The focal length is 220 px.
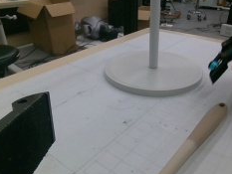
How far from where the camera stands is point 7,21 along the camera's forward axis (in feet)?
7.976

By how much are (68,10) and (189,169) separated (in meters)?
2.253

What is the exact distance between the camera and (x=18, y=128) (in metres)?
0.069

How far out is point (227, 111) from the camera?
1.094 feet

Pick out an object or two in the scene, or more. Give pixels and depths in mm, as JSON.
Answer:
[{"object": "handle", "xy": [188, 145], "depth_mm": 257}]

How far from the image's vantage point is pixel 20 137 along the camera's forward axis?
0.070 metres

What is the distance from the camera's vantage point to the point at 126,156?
0.843 feet

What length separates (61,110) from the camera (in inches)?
13.78

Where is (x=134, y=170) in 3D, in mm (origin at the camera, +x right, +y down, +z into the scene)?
(22, 93, 238)

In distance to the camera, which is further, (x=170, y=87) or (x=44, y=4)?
(x=44, y=4)

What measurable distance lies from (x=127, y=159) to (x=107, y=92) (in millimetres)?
163

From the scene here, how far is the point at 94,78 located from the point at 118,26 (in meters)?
2.803

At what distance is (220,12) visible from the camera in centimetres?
381.9

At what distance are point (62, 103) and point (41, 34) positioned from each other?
2.208m

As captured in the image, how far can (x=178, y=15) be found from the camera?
360.3cm

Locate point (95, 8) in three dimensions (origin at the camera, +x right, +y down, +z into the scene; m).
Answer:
(-0.282, -1.148, 3.186)

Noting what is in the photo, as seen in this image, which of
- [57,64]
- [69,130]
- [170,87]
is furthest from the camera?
[57,64]
